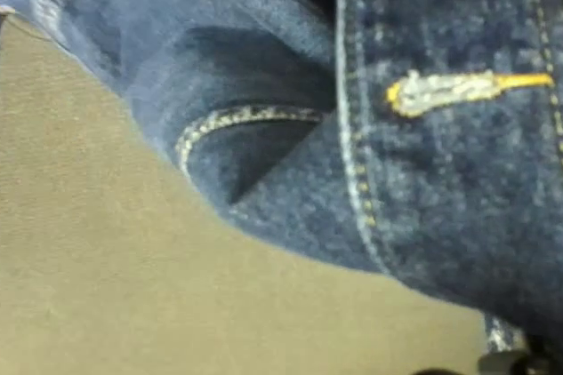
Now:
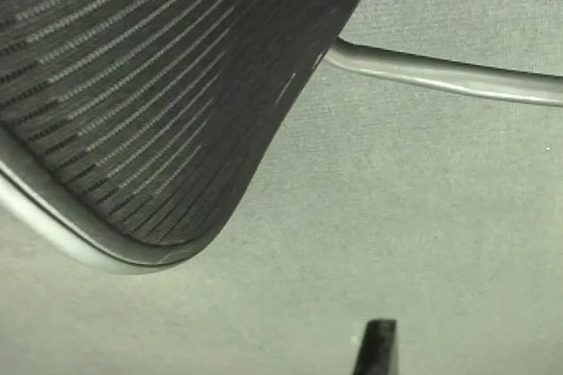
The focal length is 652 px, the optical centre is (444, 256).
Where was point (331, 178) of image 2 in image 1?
[103, 223]
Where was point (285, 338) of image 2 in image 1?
out of view
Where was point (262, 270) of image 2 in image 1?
[42, 336]
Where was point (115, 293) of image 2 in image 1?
out of view
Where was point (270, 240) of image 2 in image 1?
[46, 299]
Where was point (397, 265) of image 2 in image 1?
[191, 309]
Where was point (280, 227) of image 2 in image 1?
[55, 283]
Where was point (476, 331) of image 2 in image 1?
[287, 369]
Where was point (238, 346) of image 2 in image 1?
out of view
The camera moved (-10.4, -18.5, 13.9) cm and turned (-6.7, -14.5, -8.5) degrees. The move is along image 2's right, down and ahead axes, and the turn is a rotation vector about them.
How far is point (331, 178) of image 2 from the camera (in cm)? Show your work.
Match in image 1: (103, 223)
Lens distortion: small
Without the rotation = (103, 223) rotated by (6.7, 14.5, 8.5) degrees = (301, 117)
Disparity in y = 117 − 178 = -61 px
Pixels from centre = 117 − 256 = -139 px
Depth = (focal length × move down − pixels from centre × move ahead) / disparity = (652 × (-18.5) − (-139) × 13.9) / (-61) = (-12062 − (-1932.1)) / (-61) = -10129.9 / (-61) = 166.1 cm
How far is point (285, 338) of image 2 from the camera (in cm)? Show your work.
Match in image 1: out of view, so can't triangulate
Estimated depth ≈ 233.4 cm
